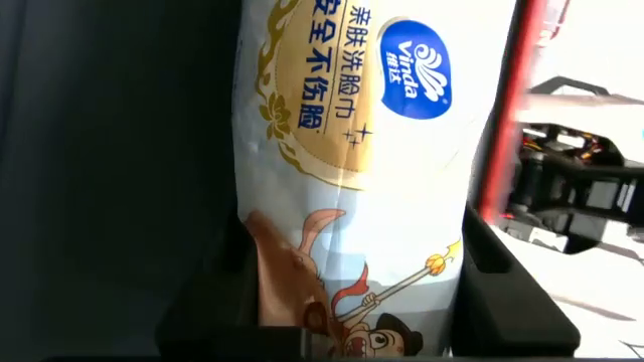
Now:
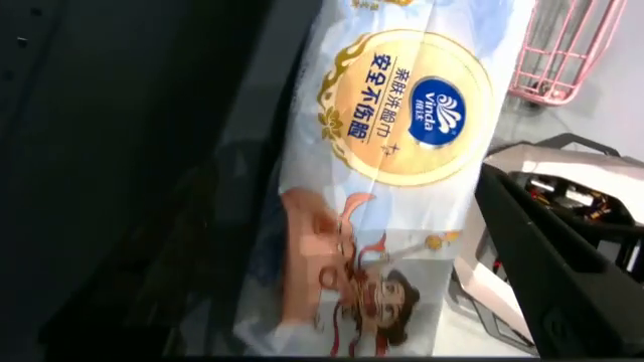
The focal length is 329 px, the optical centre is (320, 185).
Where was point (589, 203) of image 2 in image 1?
[580, 145]
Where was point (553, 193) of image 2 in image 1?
[545, 139]
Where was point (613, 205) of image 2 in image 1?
[603, 144]
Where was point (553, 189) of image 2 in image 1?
[545, 135]
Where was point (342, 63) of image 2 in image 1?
moved
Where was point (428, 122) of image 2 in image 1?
moved
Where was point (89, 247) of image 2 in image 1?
[115, 316]
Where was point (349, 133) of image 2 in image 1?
moved
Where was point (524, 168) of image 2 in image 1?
[516, 117]
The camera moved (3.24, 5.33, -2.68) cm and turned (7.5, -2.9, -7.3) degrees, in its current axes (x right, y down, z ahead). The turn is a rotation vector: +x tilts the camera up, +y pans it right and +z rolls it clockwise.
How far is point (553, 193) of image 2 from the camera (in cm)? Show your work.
Same point in image 1: (545, 139)
Lens distortion: small
Corrected for the turn = (545, 139) rotated by (-7.5, 2.9, 7.3) degrees = (571, 212)
Disparity in y = 212 − 193 = 19 px
Pixels from centre = 212 − 185 = 27 px
Depth = (focal length × move down − pixels from centre × move ahead) ÷ disparity = (329 × 5.33 − 27 × (-2.68)) ÷ 19 = (1753.57 − (-72.36)) ÷ 19 = 1825.93 ÷ 19 = 96.1 cm
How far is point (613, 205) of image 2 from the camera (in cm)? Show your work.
Same point in image 1: (603, 144)
Lens distortion: small
Corrected for the turn = (603, 144) rotated by (-7.5, 2.9, 7.3) degrees = (633, 225)
Disparity in x = 633 − 613 = 20 px
Pixels from centre = 633 − 320 = 313 px
Depth = (focal length × move right − pixels from centre × move ahead) ÷ disparity = (329 × 3.24 − 313 × (-2.68)) ÷ 20 = (1065.96 − (-838.84)) ÷ 20 = 1904.8 ÷ 20 = 95.2 cm
